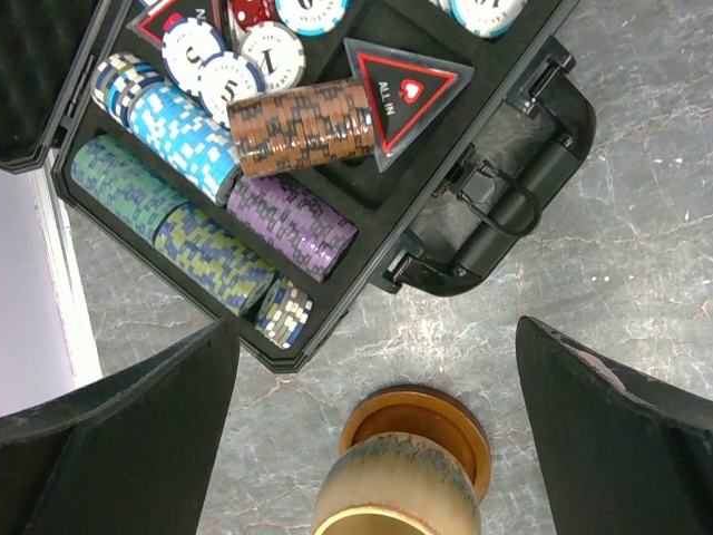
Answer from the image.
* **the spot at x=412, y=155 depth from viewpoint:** 258mm.
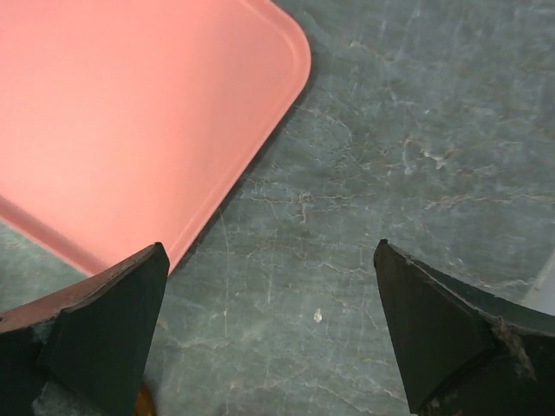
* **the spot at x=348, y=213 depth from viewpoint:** 283mm.
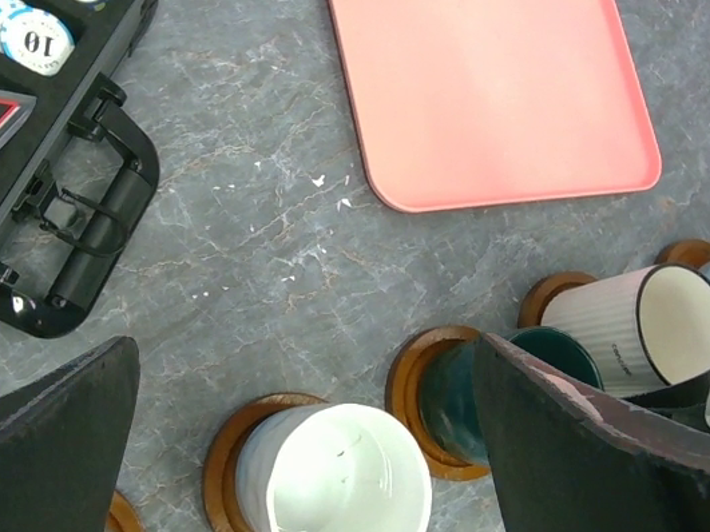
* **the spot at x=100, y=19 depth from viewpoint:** 328mm.
